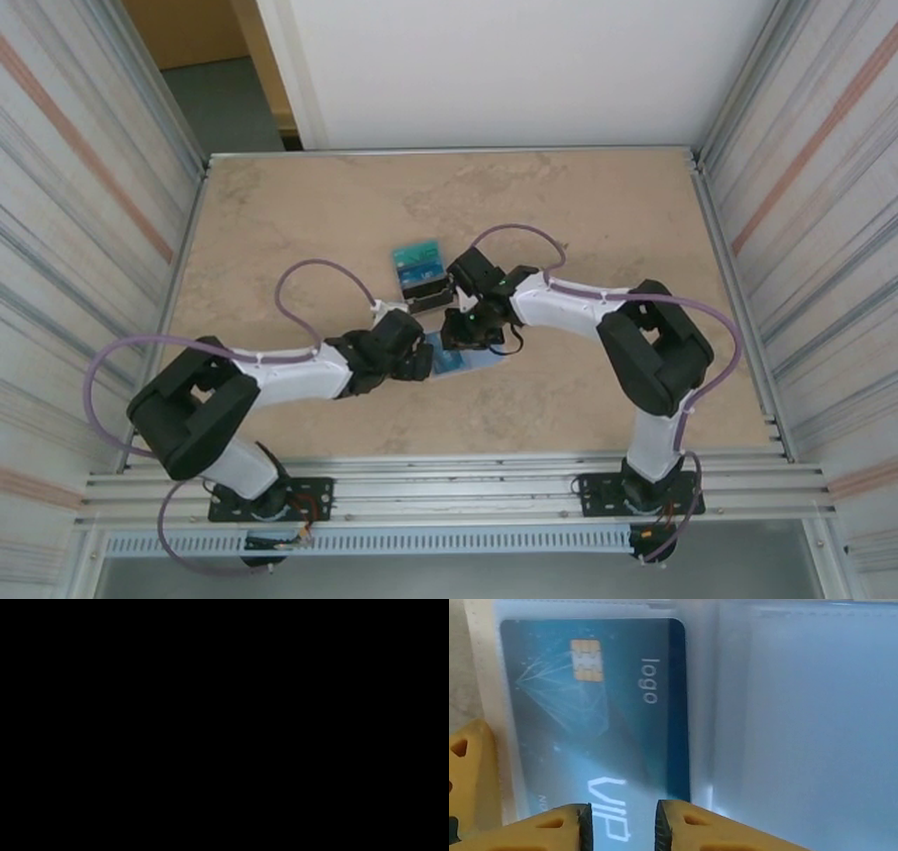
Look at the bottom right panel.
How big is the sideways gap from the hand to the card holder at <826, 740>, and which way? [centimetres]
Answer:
Right by 4.5 centimetres
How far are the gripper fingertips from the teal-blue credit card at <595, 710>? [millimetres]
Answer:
29 millimetres
